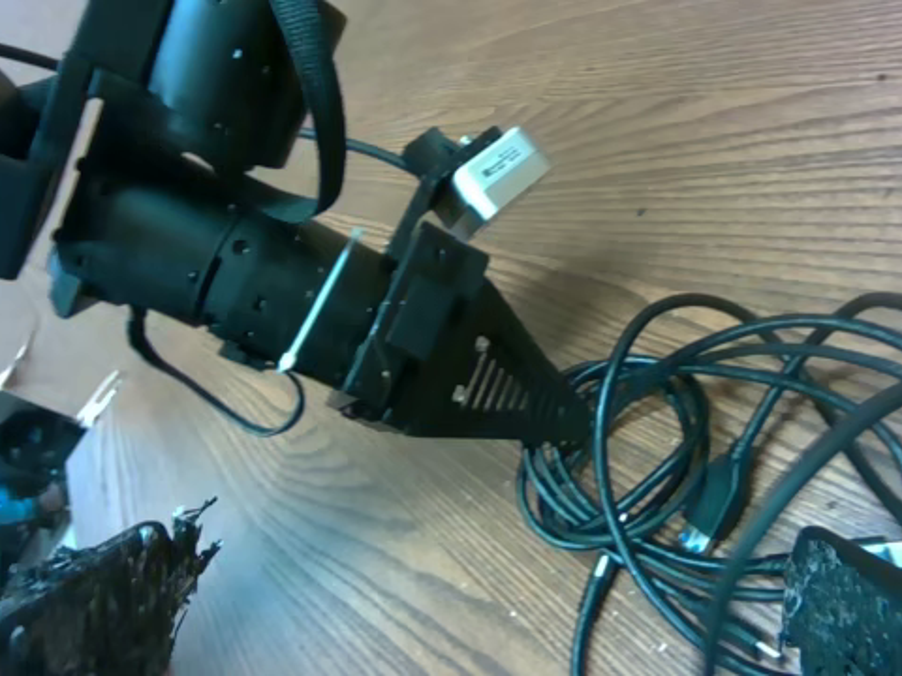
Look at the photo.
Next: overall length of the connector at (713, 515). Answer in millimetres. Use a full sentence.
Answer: Physically, the connector at (713, 515) is about 39mm in length.
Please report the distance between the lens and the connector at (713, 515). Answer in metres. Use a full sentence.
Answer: The connector at (713, 515) lies at roughly 0.223m from the camera.
